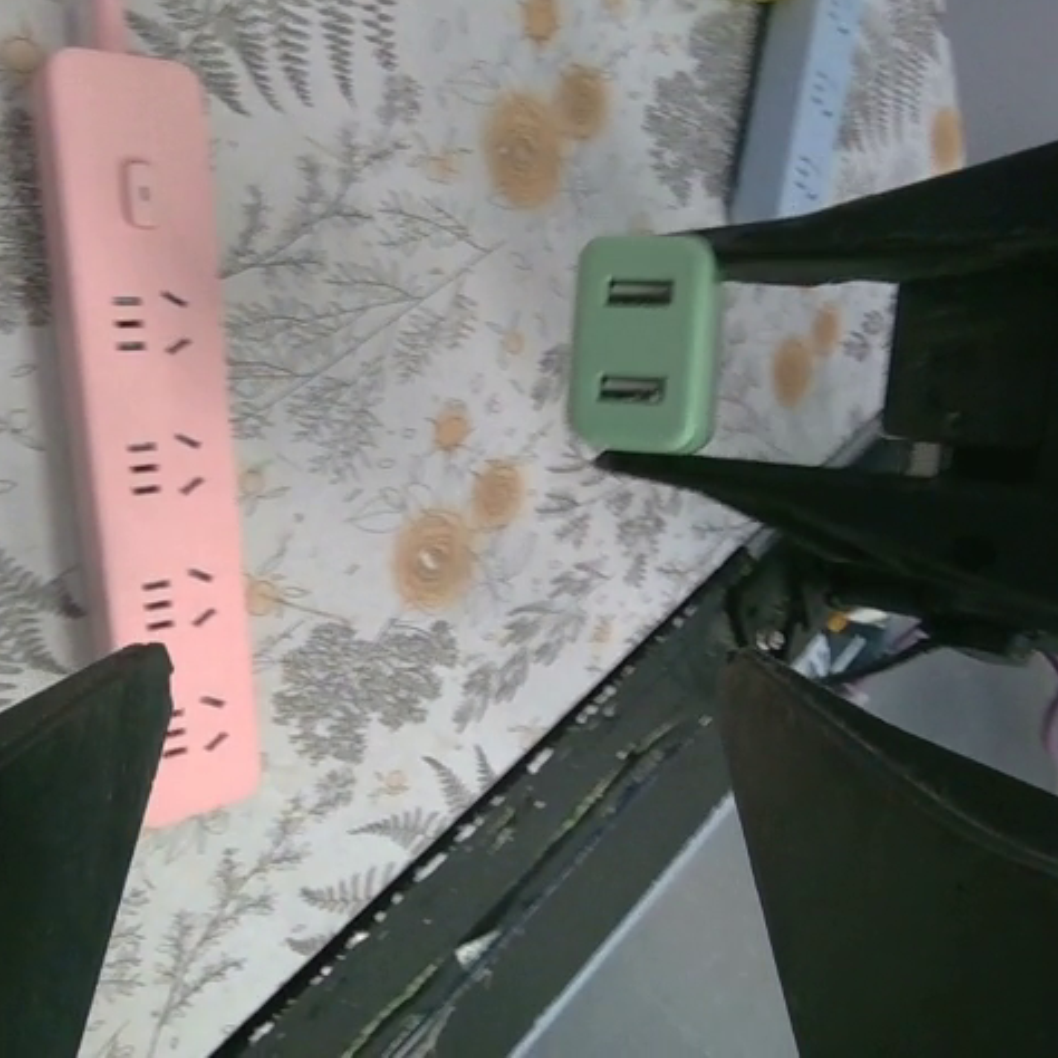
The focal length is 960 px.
Judged by actual dimensions rather than image size, the smaller of the plug located at 646,322 and the pink power strip located at 128,186 is the plug.
To place the plug located at 646,322 at the pink power strip located at 128,186, the robot would have to move it horizontally to the left in the image.
the pink power strip located at 128,186 is the destination; in depth from the camera, the plug located at 646,322 goes farther
